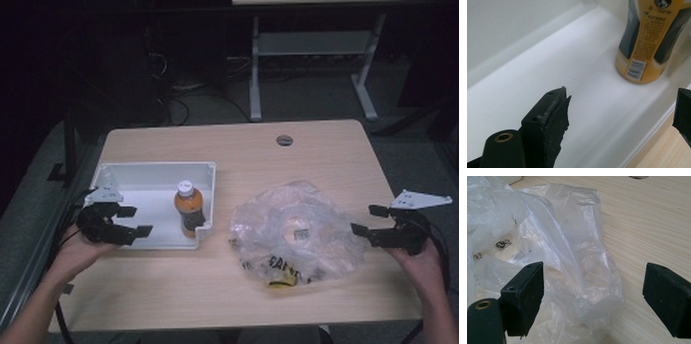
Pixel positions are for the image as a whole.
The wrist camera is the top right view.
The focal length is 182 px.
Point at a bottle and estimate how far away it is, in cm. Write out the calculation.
Location: (654, 35)
Edge pixels: (628, 9), (677, 39)
Apparent span = sqrt((677 - 628)^2 + (39 - 9)^2) = 57 px
Real span ≈ 5.0 cm
Distance from the camera = focal length * real span / apparent span = 182 * 5.0 / 57 = 16.0 cm
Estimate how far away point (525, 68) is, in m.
0.225
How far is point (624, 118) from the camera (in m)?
0.202
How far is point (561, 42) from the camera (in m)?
0.245
